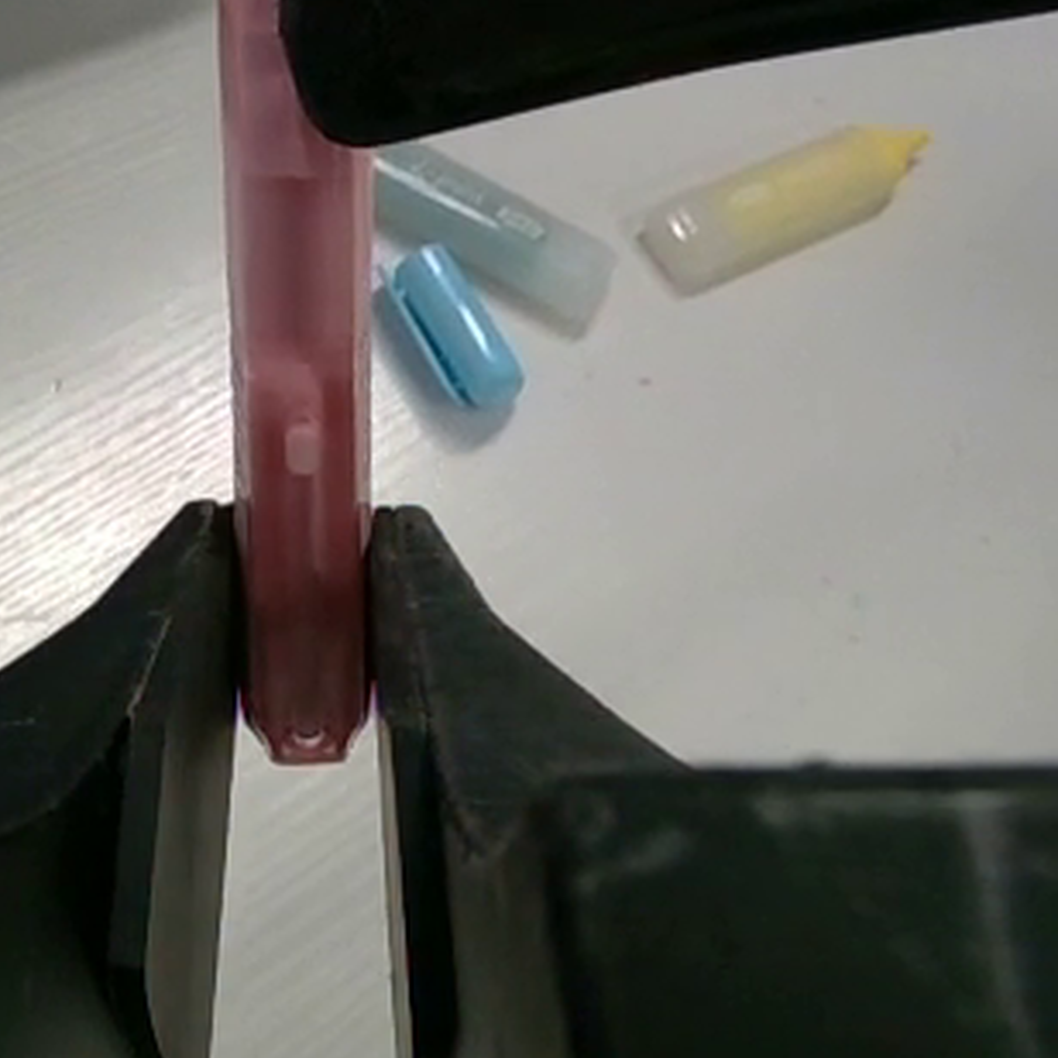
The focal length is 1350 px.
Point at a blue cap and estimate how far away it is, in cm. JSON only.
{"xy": [431, 293], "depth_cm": 32.7}
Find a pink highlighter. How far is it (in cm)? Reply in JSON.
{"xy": [300, 190], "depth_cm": 11.6}
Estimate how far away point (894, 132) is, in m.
0.399
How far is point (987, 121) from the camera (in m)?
0.422
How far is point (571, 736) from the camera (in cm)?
8.3
